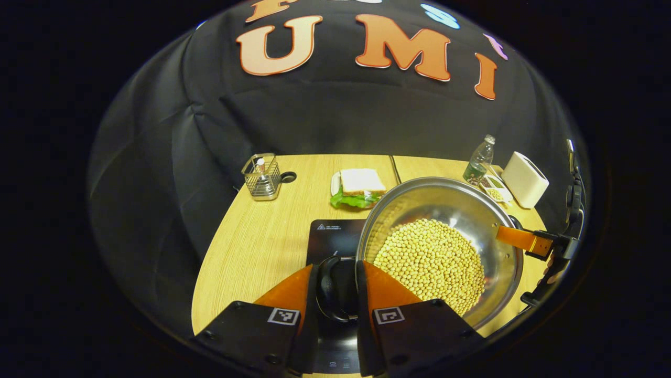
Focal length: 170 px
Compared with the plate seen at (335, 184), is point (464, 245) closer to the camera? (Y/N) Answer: Y
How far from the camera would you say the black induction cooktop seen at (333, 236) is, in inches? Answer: 11.2
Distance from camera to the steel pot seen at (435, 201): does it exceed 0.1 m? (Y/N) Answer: Y
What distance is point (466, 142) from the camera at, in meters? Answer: 0.533
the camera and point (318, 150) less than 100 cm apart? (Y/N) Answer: Y
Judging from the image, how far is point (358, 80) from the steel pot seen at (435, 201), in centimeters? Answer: 49.4
